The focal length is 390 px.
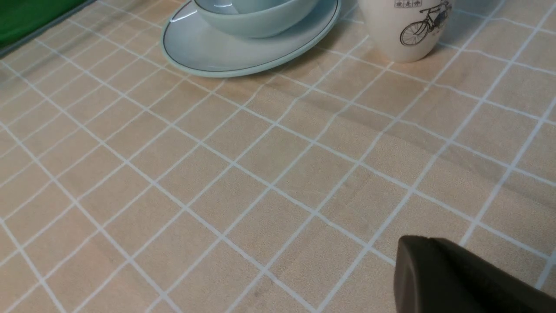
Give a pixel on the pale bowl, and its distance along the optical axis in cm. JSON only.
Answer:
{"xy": [260, 24], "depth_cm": 33.7}

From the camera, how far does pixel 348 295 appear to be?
211 millimetres

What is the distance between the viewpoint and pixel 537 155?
243 mm

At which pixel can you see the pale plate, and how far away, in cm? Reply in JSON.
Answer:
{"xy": [208, 54], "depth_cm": 37.9}

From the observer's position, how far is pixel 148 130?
1.103 feet

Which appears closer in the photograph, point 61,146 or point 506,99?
point 506,99

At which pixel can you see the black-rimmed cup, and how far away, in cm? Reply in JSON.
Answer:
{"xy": [408, 45], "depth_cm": 30.3}

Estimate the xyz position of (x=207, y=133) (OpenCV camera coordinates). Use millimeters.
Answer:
(-58, -22, 318)

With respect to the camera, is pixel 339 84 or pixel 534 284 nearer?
pixel 534 284

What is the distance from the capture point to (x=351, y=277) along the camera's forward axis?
0.217 metres

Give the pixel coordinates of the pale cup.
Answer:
(253, 4)

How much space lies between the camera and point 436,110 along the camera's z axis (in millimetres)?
284

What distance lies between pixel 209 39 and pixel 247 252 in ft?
0.794

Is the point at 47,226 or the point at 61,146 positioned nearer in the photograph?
the point at 47,226

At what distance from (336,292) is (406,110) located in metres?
0.146

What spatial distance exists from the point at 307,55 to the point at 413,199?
0.178 metres

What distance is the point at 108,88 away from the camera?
0.390 meters

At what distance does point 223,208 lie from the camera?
266 millimetres

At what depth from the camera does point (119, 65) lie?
1.358 feet

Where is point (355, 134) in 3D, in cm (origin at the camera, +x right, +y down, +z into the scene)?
(5.5, -1.9, 28.4)

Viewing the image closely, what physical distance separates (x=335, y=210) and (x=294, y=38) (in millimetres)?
190
